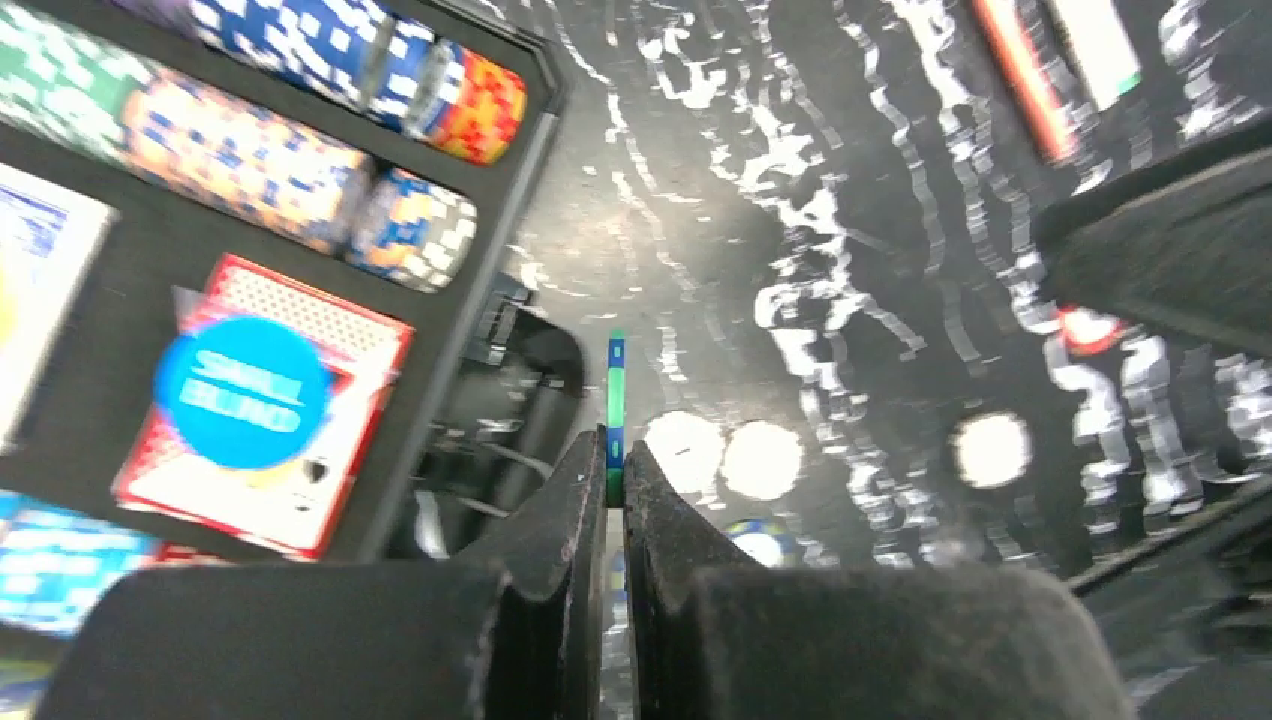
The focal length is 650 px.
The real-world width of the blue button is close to 5.1 cm.
